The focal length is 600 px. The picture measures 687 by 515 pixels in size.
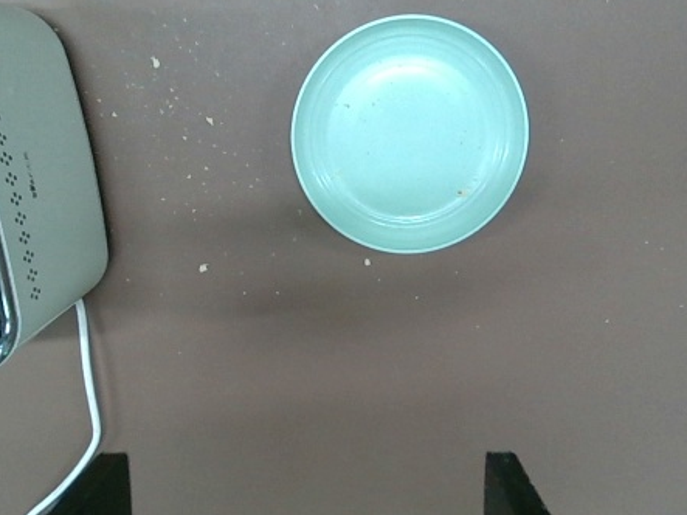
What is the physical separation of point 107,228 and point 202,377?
16.8 cm

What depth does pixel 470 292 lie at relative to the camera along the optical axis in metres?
0.56

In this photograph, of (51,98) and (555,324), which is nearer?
(51,98)

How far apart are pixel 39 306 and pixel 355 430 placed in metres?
0.33

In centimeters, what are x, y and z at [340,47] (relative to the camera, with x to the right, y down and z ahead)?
(-0.2, -17.1, 48.3)

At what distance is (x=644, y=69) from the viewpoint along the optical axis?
50.4 cm

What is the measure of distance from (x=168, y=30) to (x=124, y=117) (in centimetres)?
8.3

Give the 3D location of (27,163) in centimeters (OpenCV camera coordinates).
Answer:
(-21.7, -6.4, 40.9)

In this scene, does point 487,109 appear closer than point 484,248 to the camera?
Yes

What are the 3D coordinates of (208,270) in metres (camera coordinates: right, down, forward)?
(-0.125, 0.012, 0.559)

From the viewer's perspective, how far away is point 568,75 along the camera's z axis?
506mm

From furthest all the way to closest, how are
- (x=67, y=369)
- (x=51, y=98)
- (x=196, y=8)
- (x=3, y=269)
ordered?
(x=67, y=369) > (x=196, y=8) > (x=51, y=98) > (x=3, y=269)

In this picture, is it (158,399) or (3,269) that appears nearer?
(3,269)

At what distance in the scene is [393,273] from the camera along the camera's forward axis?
55.9 cm

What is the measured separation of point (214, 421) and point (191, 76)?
0.33m

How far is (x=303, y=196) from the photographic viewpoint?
1.766 ft

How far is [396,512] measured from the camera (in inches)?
25.06

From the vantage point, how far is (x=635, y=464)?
618mm

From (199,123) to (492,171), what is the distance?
258 millimetres

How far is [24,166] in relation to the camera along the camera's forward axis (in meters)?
0.40

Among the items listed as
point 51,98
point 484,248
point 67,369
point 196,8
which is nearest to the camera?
point 51,98

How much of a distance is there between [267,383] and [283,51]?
1.022 feet

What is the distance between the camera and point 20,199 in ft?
1.30
